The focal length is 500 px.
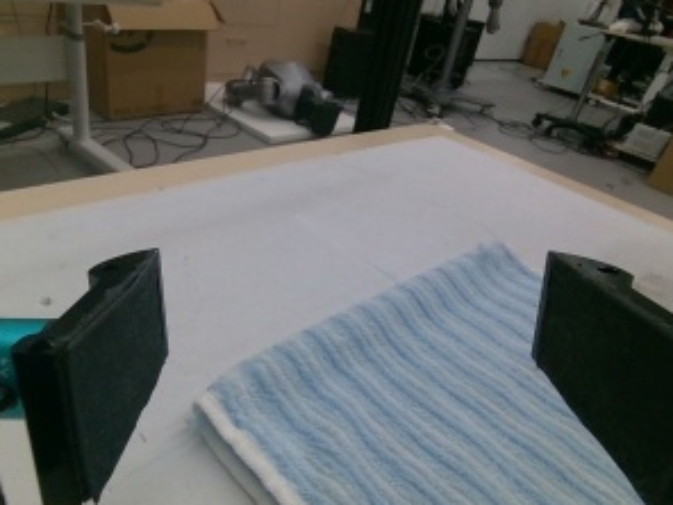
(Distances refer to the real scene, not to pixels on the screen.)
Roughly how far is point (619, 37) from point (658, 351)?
4.086m

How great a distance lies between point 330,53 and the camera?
306.1cm

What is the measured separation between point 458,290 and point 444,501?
15.4 cm

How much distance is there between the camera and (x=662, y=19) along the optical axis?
3.368 metres

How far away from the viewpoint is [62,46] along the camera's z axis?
163.9cm

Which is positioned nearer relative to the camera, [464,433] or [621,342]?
[621,342]

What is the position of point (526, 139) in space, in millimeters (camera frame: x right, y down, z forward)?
(1197, -713, 3212)

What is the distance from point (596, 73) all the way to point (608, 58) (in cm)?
29.1

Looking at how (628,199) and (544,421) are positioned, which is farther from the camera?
(628,199)

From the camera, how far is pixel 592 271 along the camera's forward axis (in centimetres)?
9.0

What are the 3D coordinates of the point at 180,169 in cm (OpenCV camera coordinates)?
(-13.7, -7.3, 42.6)

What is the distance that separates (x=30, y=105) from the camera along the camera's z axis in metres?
2.048

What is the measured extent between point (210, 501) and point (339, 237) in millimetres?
219

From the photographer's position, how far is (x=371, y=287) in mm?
318

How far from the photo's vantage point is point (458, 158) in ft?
1.893

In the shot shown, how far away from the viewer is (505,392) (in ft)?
0.852

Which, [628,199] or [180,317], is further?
[628,199]

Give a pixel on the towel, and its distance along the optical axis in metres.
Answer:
[412,401], 0.243 metres
